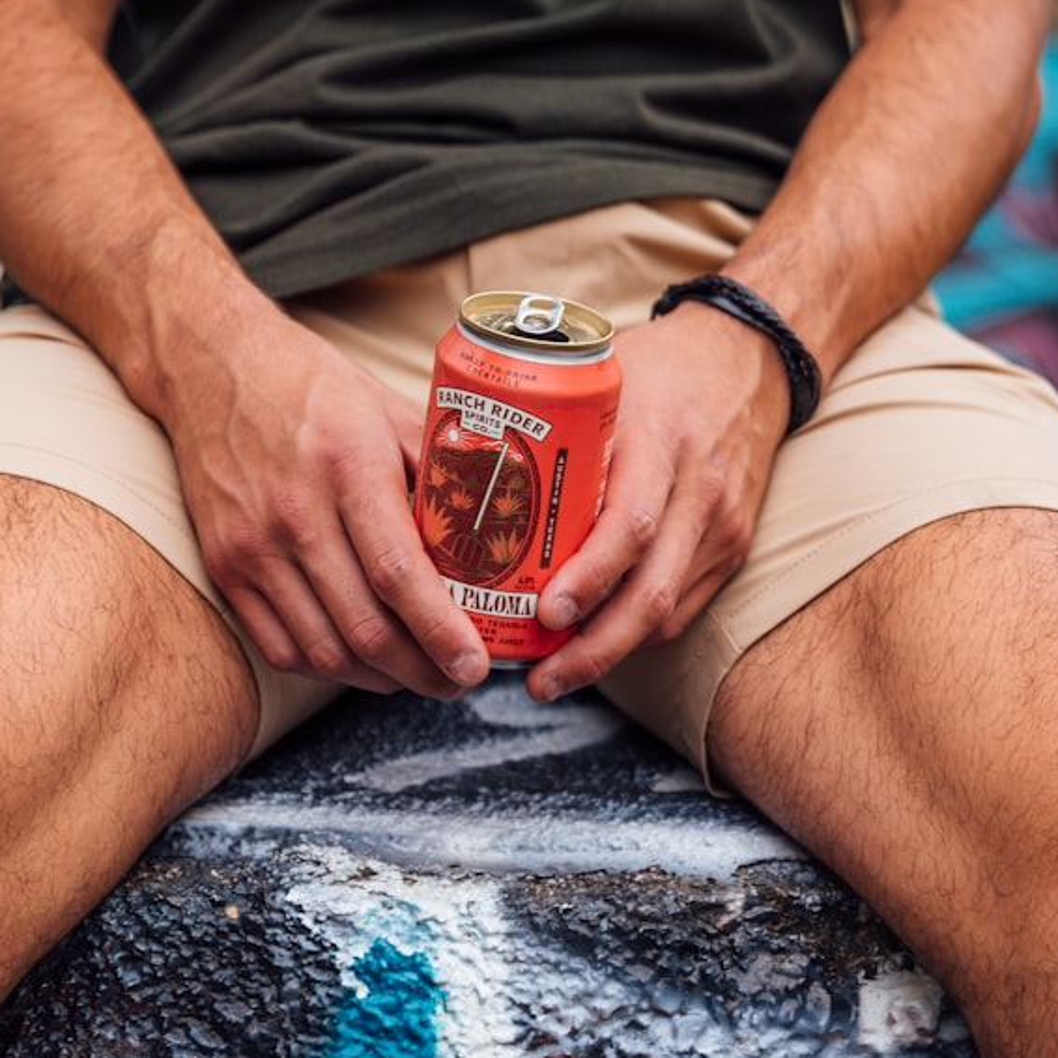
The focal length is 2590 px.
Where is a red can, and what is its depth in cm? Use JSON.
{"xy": [514, 457], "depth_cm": 82.8}
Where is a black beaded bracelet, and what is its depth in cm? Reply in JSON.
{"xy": [761, 322], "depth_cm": 94.0}
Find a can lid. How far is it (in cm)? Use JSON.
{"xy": [537, 322], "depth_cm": 83.6}
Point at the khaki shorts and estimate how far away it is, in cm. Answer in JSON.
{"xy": [606, 260], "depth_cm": 101.0}
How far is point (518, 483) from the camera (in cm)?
83.2
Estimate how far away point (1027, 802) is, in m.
0.831
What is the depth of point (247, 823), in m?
0.927
